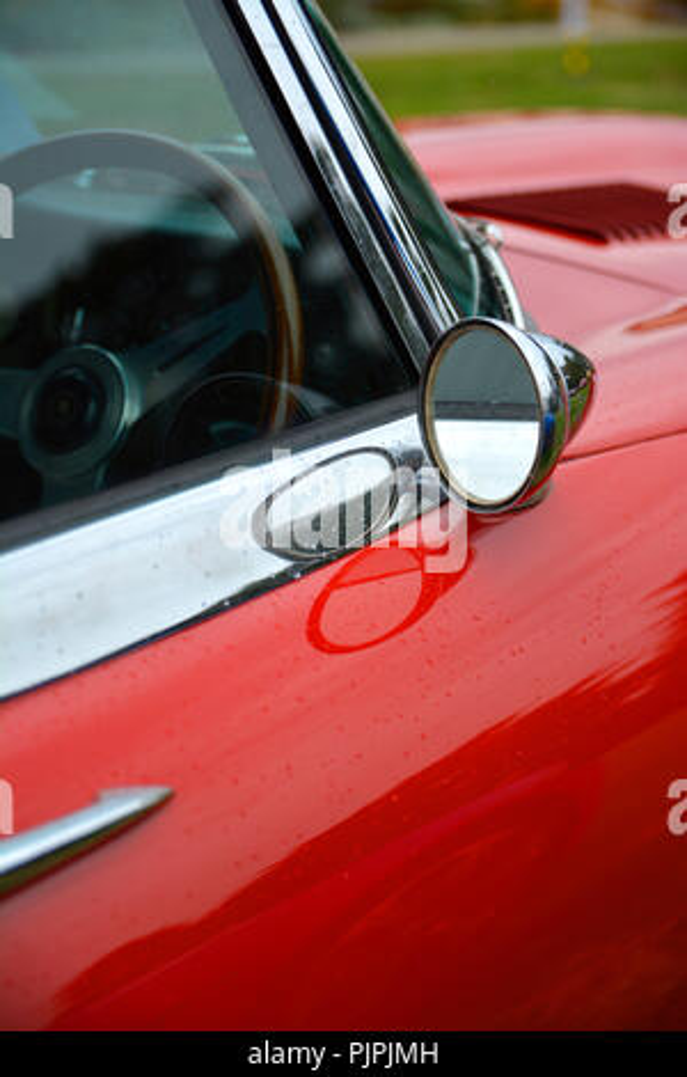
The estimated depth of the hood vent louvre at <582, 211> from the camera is 1.81m.
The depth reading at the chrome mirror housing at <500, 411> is 1.21m.
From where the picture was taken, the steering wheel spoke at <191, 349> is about 1.34m away.
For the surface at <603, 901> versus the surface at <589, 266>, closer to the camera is the surface at <603, 901>.
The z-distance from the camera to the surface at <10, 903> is 1.07m.
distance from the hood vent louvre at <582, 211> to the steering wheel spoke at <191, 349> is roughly 0.61m
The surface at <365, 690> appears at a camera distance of 1.18m.
